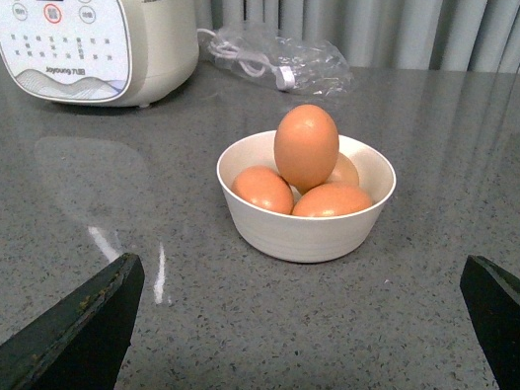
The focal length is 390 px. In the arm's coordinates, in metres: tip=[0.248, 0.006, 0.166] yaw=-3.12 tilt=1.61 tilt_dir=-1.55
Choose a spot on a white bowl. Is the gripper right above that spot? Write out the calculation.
White bowl: pixel (307, 233)
Going straight down, the gripper lands: below the image
Offset right in the image ≈ 0.016 m
Offset up in the image ≈ 0.106 m
Image right, in the arm's axes = (cos(yaw), sin(yaw)) = (cos(-3.12), sin(-3.12)) = (-1.000, -0.022)
Image up, in the arm's axes = (-sin(yaw), cos(yaw)) = (0.022, -1.000)
Move = offset right · image right + offset up · image up = 0.016 · (-1.000, -0.022) + 0.106 · (0.022, -1.000) = (-0.014, -0.106) m
Target = tip + move = (0.248, 0.006) + (-0.014, -0.106) = (0.234, -0.100) m
Distance to move = √((-0.014)² + (-0.106)²) = 0.107 m
Lined up (within 0.02 m)? 0.107 ≥ 0.02, so no
